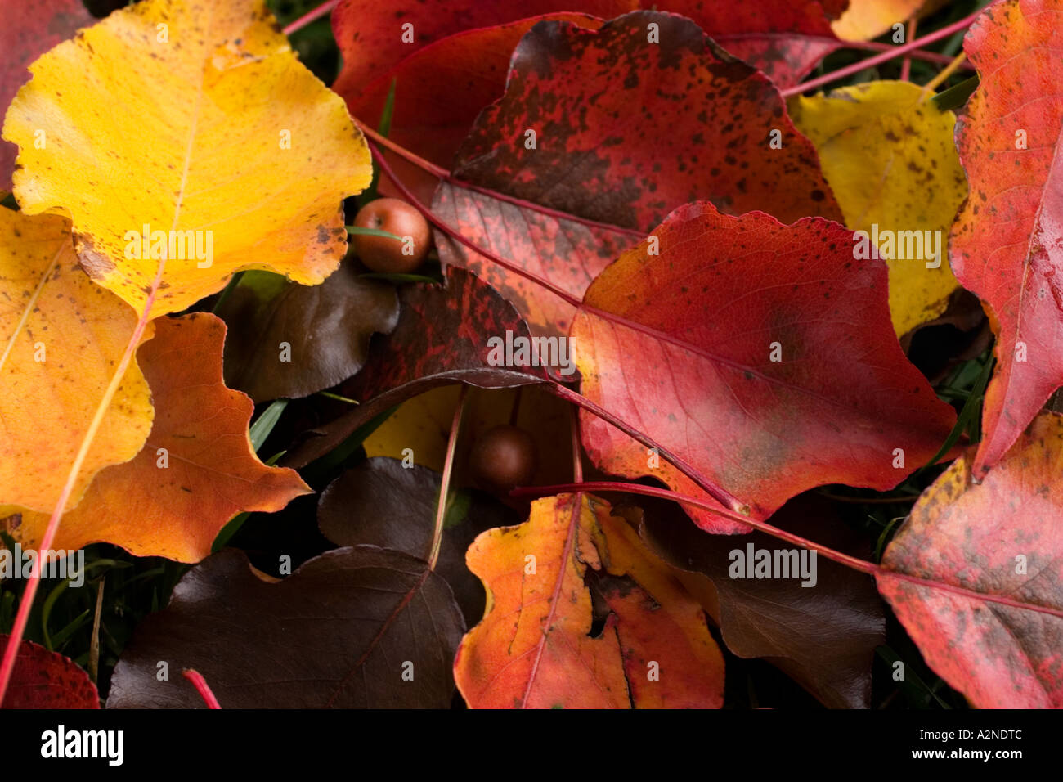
**Question:** Is the yellow autumn leaf near [892, 183] located more distant from the camera compared to the glossy dark brown leaf near [298, 635]? True or false?
**Answer:** true

**Question:** Next, the distance between the small round fruit near [386, 246] and the speckled red leaf near [619, 152]. [mm]
**Answer:** 40

**Question:** Compute the depth of the speckled red leaf near [619, 152] in camera coordinates. [mm]
**Answer:** 230

**Question:** So how far away from us is the orange autumn leaf near [185, 453] in this picture (mm)?
**Answer:** 205

**Question:** How far away from the viewer does the small round fruit near [386, 246] sit (mm)?
**Answer:** 231

**Question:** Estimate the camera's range to the point at [792, 631]. [mm]
**Answer:** 210

